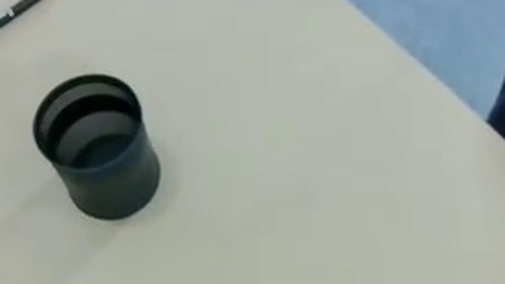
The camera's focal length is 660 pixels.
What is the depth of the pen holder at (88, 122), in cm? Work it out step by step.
Actual span ≈ 11.8 cm
Edge pixels: (63, 85), (141, 206)
Span in pixels = √((141 - 63)² + (206 - 85)²) = 144 px
Depth = focal length × actual span / span in pixels = 660 × 11.8 / 144 = 54.1 cm
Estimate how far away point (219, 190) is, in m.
0.556
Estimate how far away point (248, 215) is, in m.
0.546
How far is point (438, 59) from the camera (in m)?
1.667
